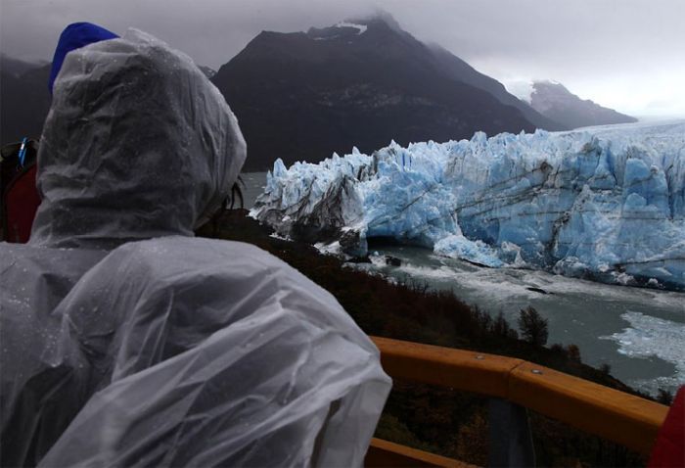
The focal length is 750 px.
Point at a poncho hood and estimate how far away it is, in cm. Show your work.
Location: (132, 147)
Opposite edges: (64, 245), (191, 61)
Span in the image = √((191 − 64)² + (245 − 61)²) = 224 px
Physical span ≈ 31.0 cm
Distance = focal length × physical span / span in the image = 750 × 31.0 / 224 = 103.8 cm
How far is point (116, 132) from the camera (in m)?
1.02
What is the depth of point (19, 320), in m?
0.96
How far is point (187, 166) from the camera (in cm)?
104.7
